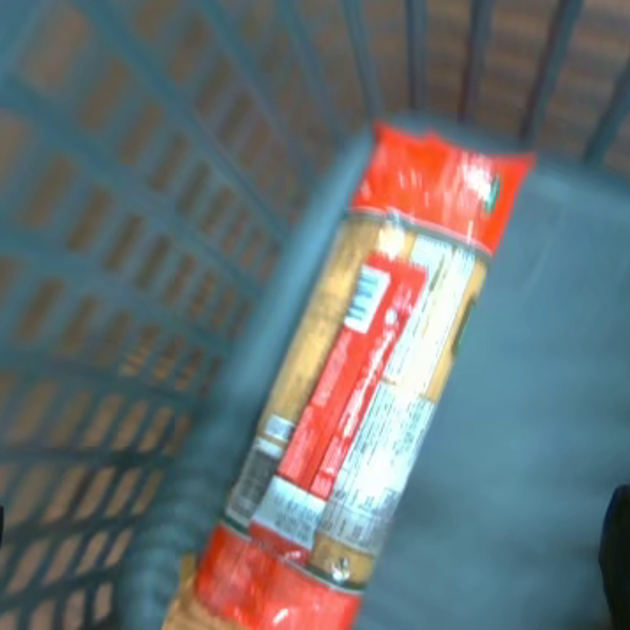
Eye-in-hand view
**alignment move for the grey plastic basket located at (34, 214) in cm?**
7.9 cm left, 2.2 cm up.

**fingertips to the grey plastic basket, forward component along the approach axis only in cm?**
10.3 cm.

